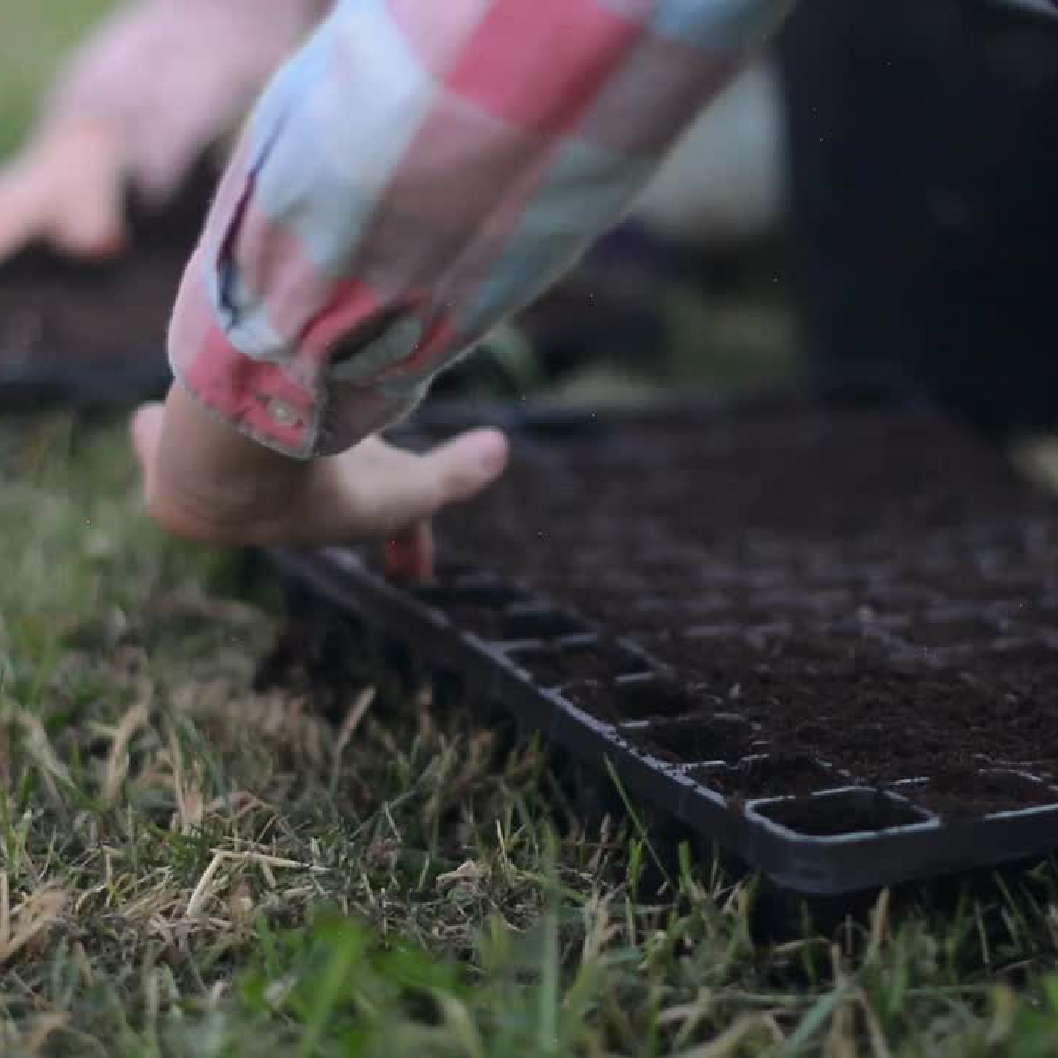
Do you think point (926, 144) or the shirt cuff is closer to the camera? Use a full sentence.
Depth-wise, of point (926, 144) and the shirt cuff, the nearer is the shirt cuff.

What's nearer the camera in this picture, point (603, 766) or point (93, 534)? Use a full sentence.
Of point (603, 766) and point (93, 534), nearest the camera position is point (603, 766).

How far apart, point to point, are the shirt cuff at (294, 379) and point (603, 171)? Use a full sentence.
Measured point to point, the shirt cuff at (294, 379) and point (603, 171) are 0.126 m apart.

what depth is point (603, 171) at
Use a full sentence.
The camera is separated from point (603, 171) by 0.942 m.

